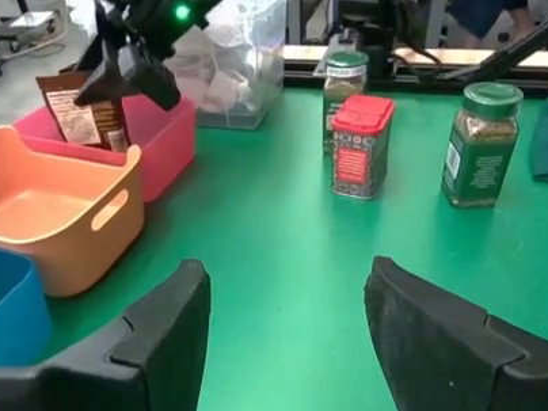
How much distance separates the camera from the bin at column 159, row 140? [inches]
It's 18.5 inches away.
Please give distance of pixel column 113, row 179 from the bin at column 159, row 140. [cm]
Around 6.6 centimetres, point to point.
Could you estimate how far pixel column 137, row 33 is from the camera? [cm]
Depth: 37.7 centimetres.
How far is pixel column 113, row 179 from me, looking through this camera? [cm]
It's about 44.1 centimetres away.
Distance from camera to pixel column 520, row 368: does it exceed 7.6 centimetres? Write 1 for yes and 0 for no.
0
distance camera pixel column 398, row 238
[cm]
Around 41.8 centimetres.
